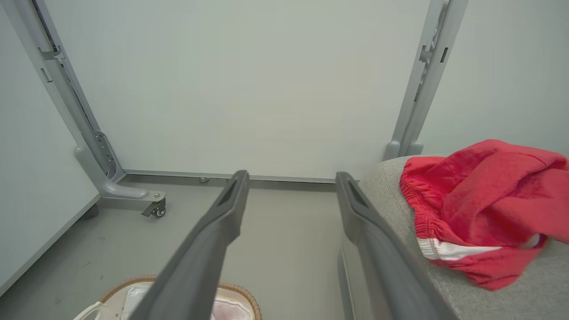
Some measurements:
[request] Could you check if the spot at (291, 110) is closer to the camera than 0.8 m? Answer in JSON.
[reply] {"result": true}
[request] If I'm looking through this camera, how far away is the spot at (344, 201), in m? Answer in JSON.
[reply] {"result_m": 0.092}
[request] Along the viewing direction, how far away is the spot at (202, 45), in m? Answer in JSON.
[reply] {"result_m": 0.554}
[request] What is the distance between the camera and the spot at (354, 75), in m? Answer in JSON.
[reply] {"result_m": 0.572}
